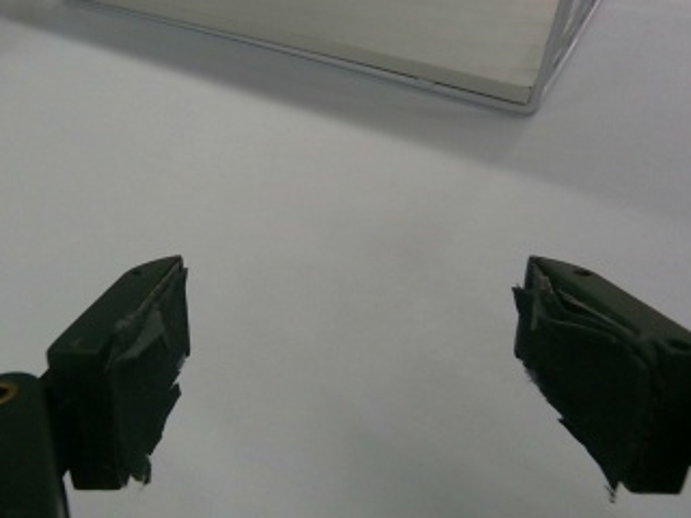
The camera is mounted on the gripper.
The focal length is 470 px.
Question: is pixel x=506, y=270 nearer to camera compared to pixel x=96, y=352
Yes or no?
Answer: No

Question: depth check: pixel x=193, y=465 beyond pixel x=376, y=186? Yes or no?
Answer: No

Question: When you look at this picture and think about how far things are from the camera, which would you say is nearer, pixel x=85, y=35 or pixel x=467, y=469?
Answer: Pixel x=467, y=469

